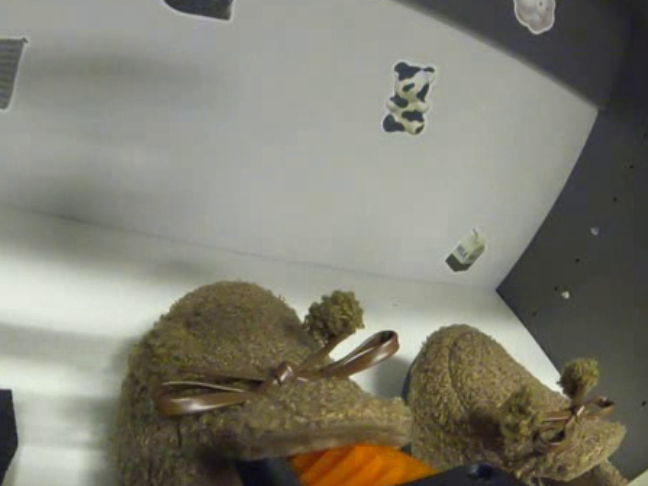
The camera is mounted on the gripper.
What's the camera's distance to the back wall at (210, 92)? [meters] 0.243 m
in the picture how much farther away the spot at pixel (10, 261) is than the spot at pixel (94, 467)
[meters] 0.066 m
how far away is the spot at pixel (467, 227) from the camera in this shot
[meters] 0.380 m
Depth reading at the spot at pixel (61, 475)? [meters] 0.133 m
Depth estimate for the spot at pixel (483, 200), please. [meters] 0.368 m
